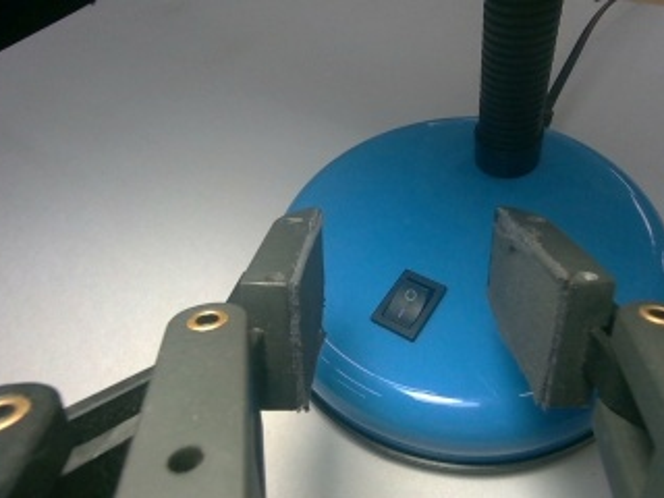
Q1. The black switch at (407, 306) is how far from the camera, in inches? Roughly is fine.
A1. roughly 5 inches

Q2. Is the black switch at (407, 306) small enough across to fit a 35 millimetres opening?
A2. yep

